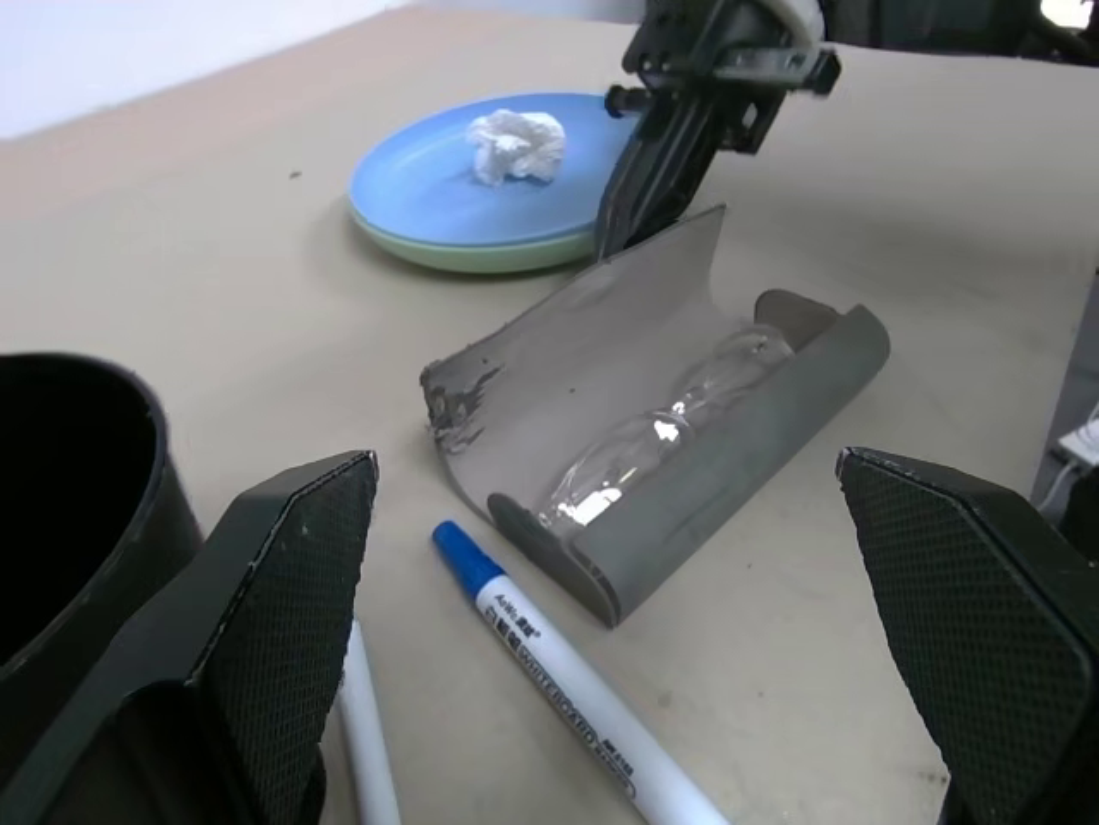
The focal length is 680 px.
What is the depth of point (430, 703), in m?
0.191
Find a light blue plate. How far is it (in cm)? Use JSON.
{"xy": [418, 193], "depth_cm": 42.4}
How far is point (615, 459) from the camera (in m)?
0.245
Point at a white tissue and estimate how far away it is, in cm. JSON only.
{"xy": [517, 145], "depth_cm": 39.4}
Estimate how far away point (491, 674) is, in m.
0.196
